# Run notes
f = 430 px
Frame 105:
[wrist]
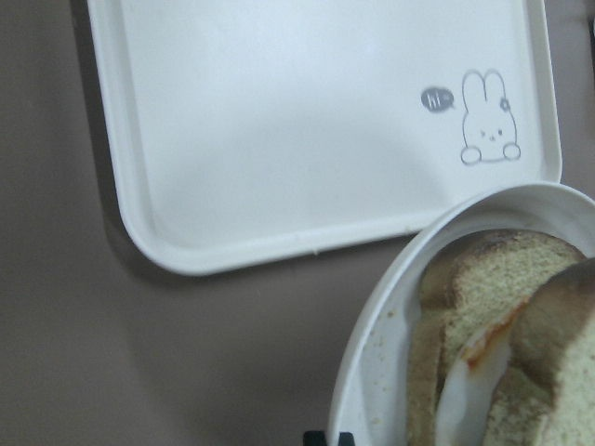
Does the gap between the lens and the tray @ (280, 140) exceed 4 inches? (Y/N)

Y

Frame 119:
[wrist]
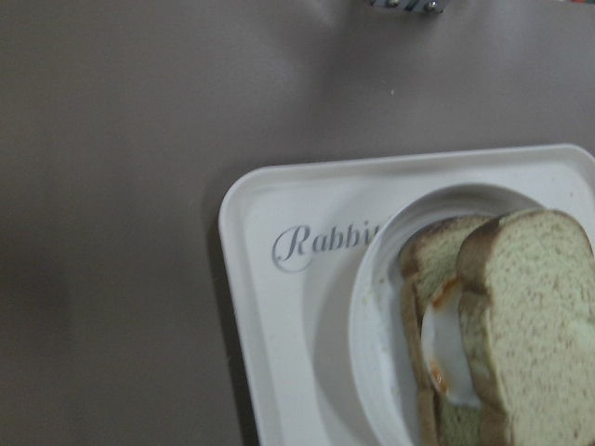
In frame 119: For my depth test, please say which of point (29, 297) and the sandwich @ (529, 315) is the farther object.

the sandwich @ (529, 315)

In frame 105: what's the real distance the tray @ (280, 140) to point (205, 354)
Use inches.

about 4.7 inches

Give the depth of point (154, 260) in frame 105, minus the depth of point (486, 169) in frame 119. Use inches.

-4.6 inches

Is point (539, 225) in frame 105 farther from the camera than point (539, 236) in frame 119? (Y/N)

N

